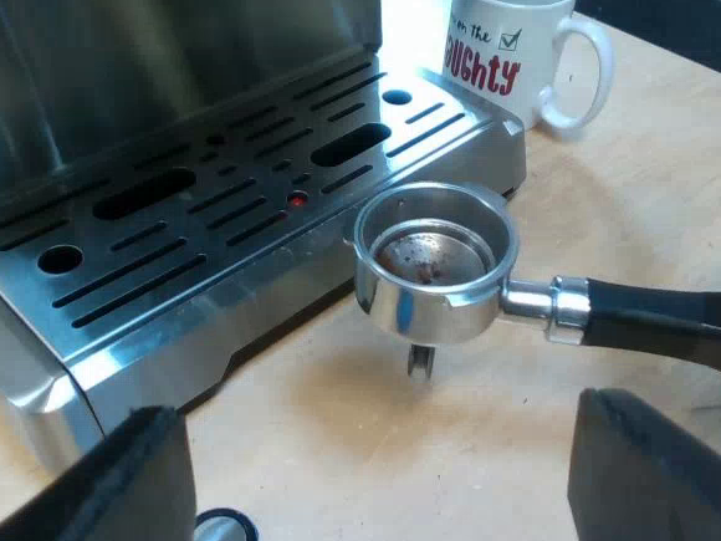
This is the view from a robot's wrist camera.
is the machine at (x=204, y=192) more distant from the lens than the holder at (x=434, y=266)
yep
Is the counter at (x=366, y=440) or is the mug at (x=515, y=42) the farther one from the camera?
the mug
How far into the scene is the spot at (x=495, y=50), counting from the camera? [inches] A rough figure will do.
about 20 inches
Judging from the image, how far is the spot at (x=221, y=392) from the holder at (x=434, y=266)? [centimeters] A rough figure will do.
about 13 centimeters
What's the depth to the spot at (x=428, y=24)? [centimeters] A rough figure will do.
about 66 centimeters
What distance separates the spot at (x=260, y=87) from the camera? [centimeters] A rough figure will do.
about 46 centimeters
